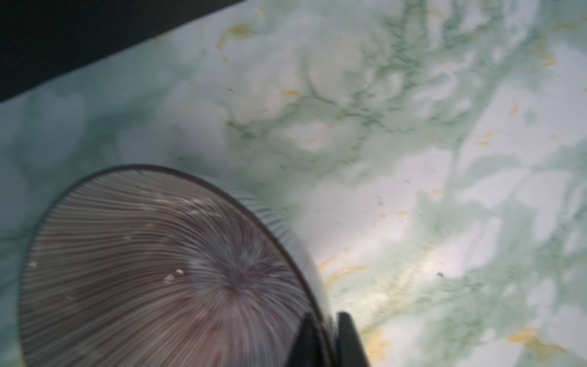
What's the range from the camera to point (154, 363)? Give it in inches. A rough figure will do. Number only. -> 5
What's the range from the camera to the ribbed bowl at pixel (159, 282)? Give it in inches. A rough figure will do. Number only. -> 6
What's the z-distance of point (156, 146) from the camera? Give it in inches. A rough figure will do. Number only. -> 6
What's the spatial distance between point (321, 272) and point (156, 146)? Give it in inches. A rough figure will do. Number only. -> 4
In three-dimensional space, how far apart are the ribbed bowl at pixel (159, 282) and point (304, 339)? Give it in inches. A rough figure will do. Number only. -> 4
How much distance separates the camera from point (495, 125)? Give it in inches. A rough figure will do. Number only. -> 6
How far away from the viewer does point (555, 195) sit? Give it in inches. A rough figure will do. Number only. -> 6
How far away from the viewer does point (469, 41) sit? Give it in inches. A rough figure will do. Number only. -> 6
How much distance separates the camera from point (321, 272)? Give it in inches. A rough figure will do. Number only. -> 6
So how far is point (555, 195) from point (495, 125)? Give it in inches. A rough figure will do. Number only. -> 2
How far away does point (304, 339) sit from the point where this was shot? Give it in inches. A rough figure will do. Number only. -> 3
